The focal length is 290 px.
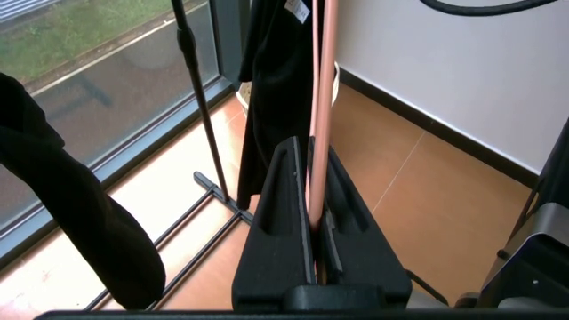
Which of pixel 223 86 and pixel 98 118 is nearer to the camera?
pixel 98 118

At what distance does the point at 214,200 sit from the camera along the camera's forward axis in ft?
4.065

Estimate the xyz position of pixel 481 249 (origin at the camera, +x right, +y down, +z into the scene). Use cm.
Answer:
(80.6, 36.2, 114.6)

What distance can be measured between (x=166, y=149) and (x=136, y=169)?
0.161m

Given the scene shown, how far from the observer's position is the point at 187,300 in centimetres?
101.6

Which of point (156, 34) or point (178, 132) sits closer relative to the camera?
point (156, 34)

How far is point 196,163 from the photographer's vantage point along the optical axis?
1355 mm

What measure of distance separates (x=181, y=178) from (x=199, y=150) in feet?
0.551

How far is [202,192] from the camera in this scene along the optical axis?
1259 millimetres

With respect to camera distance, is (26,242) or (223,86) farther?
(223,86)

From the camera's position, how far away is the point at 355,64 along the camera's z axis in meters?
1.594

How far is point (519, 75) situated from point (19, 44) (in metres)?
1.662

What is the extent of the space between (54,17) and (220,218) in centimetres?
85.4

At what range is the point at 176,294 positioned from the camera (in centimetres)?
102.4

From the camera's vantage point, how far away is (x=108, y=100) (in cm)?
113.2

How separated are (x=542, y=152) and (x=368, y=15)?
3.142 feet

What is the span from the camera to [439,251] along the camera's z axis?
113.9 cm

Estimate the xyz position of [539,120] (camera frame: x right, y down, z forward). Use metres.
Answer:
(1.018, -0.152, 1.123)

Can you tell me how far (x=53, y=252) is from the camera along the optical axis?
1.088m

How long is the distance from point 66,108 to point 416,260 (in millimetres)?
1414

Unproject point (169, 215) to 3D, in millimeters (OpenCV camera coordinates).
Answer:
(-459, 233, 1194)
